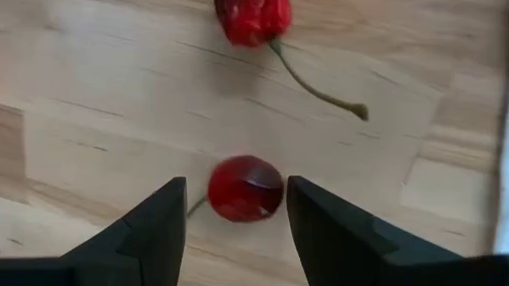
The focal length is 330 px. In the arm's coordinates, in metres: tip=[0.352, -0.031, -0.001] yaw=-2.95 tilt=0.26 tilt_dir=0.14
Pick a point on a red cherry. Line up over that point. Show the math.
Red cherry: pixel (246, 189)
Going straight down, the gripper lands at: (241, 189)
Error right in the image: about 0.003 m
Error up in the image: about 0.005 m
Image right, in the arm's axes = (cos(yaw), sin(yaw)) = (cos(-2.95), sin(-2.95)) = (-0.982, -0.190)
Image up, in the arm's axes = (-sin(yaw), cos(yaw)) = (0.190, -0.982)
Move = error right * image right + error up * image up = 0.003 * (-0.982, -0.190) + 0.005 * (0.190, -0.982) = (-0.002, -0.005) m
New position = tip + move = (0.352, -0.031) + (-0.002, -0.005) = (0.350, -0.036) m
Distance to move = sqrt((-0.002)^2 + (-0.005)^2) = 0.005 m
Lined up to begin with (within 0.02 m)? 0.005 < 0.02, so yes
